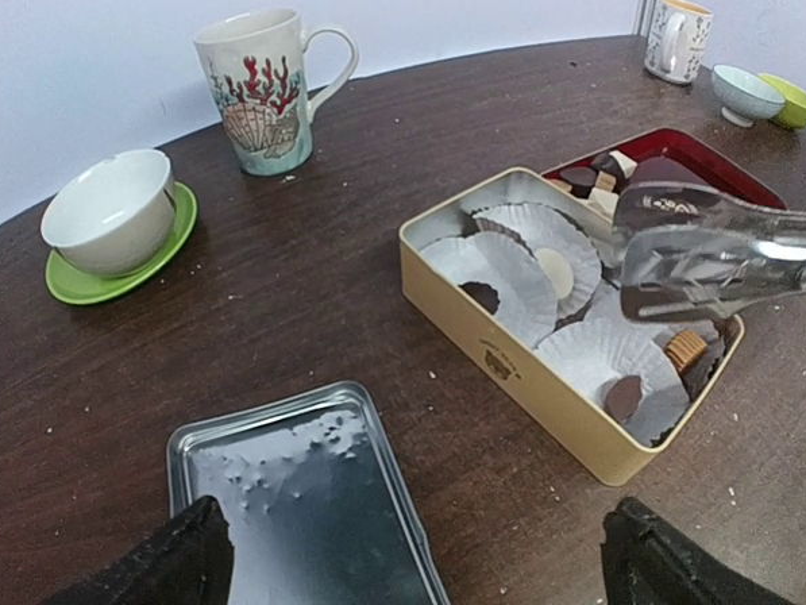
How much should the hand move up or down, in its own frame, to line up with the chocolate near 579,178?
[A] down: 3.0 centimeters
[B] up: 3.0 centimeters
B

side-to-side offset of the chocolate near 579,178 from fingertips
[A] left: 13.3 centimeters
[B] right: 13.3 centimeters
B

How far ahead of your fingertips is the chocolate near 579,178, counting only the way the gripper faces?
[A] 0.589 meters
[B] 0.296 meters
B

